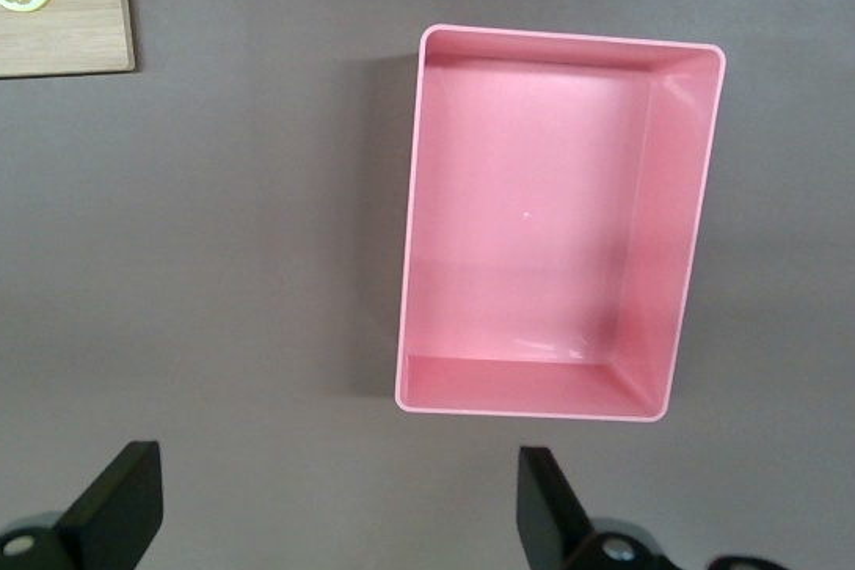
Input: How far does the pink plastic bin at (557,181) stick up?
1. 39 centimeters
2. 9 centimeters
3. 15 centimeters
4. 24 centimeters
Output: 2.
